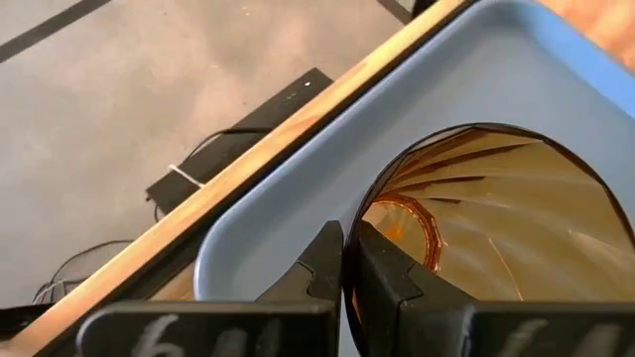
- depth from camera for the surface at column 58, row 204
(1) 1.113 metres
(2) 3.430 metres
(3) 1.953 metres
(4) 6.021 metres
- (1) 1.113 metres
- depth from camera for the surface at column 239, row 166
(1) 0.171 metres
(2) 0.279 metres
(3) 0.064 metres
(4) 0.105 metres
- (2) 0.279 metres
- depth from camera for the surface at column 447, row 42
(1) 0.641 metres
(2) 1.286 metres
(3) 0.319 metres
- (3) 0.319 metres
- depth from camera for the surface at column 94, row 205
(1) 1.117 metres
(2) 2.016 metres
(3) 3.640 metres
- (1) 1.117 metres
